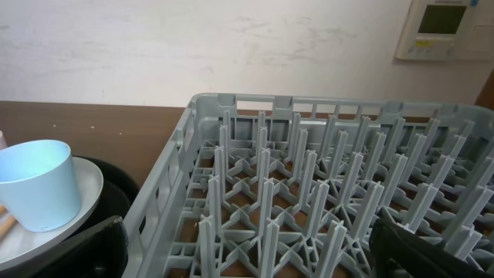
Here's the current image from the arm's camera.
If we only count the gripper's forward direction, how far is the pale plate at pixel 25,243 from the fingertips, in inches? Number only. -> 4.9
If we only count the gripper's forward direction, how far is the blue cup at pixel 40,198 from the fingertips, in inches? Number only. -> 5.2
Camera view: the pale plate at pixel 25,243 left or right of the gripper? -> left
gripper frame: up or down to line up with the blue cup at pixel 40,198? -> down
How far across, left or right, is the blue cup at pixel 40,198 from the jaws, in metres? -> left: 0.209
